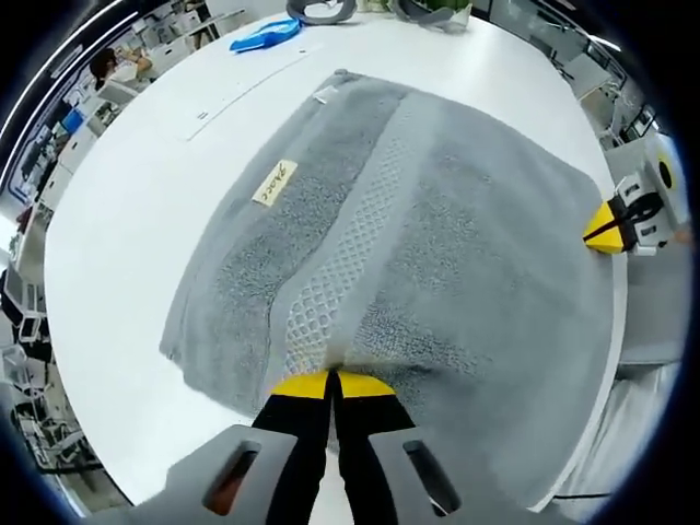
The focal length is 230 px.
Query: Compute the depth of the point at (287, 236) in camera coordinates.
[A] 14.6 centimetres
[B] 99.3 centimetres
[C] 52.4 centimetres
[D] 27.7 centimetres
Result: [A] 14.6 centimetres
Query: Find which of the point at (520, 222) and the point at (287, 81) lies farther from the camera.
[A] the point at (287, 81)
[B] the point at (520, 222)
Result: [A] the point at (287, 81)
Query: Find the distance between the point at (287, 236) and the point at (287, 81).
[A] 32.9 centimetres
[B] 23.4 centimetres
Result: [B] 23.4 centimetres
